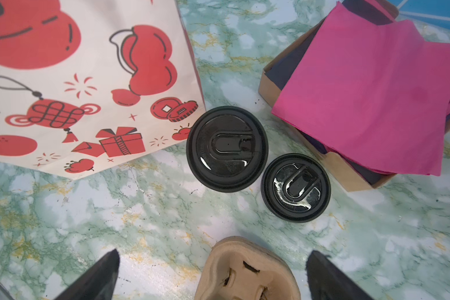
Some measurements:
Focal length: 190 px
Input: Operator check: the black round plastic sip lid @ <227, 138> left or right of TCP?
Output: Going by the photo, right.
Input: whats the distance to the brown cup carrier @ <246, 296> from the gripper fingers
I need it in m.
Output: I'd put it at 0.195 metres.
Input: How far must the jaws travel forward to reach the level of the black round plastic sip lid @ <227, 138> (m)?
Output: Approx. 0.121 metres.
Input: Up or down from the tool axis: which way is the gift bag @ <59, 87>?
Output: The gripper should go up.
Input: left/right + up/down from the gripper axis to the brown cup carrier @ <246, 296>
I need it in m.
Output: It's 0.045 metres right and 0.173 metres down.
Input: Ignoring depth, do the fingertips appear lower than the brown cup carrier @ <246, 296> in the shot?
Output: No.
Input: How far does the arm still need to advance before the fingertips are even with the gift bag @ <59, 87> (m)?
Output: It's 0.082 metres.
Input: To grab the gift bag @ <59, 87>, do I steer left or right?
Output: left
